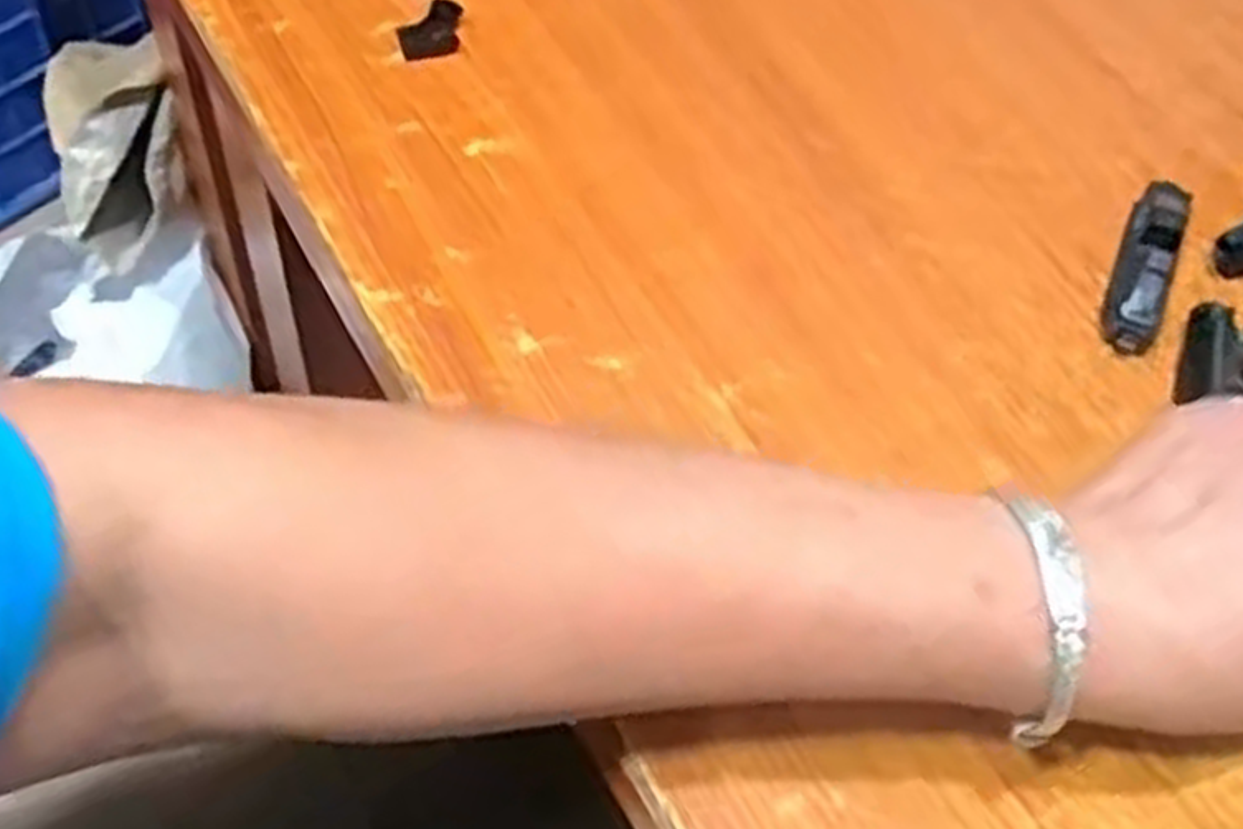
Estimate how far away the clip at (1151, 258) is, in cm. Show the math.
Edge pixels: (1169, 181), (1120, 353)
True size: about 6.2 cm
Size in pixels = sqrt((1169 - 1120)^2 + (353 - 181)^2) = 179 px
Focal length: about 1330 px
Distance from the camera = focal length * true size / size in pixels = 1330 * 6.2 / 179 = 46.1 cm
